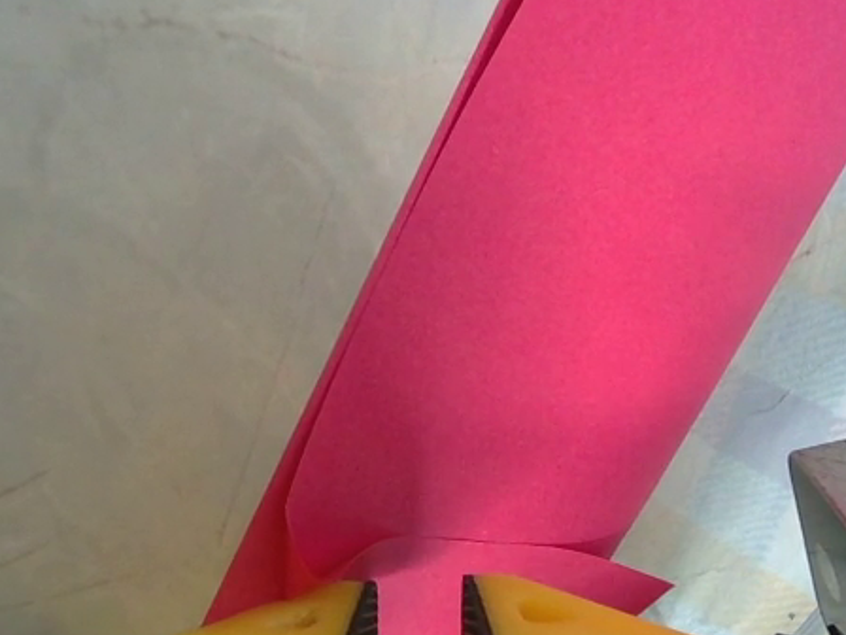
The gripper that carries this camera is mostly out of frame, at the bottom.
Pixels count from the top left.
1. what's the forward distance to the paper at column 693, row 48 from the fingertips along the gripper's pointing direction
0.033 m
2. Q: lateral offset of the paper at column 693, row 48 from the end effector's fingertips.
0.036 m right
